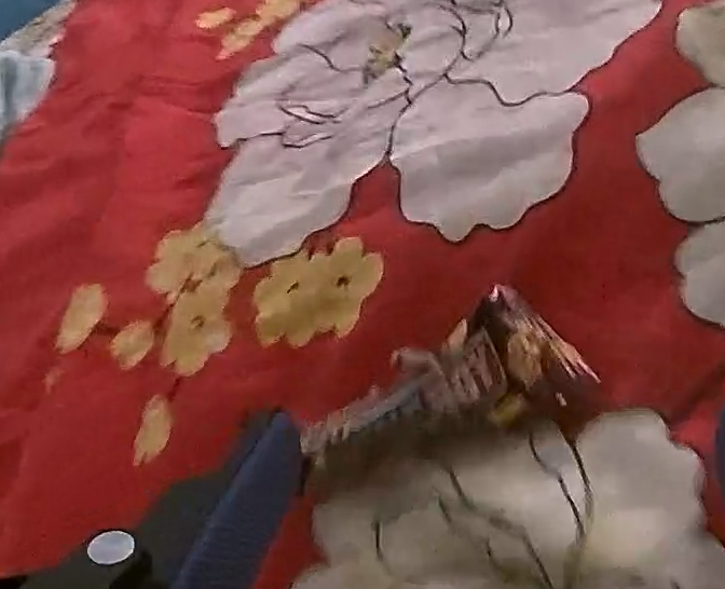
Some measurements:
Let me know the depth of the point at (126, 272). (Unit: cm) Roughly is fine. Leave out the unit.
22
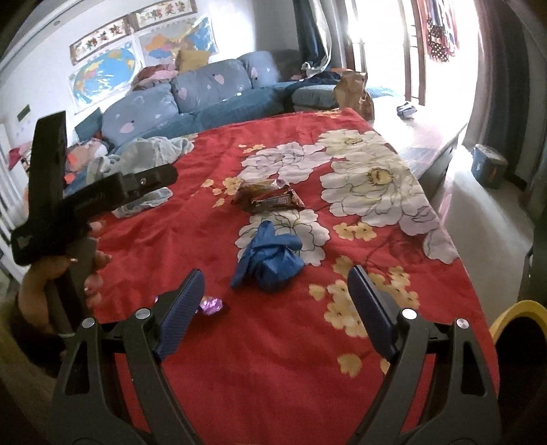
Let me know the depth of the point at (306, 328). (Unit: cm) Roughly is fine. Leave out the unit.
16
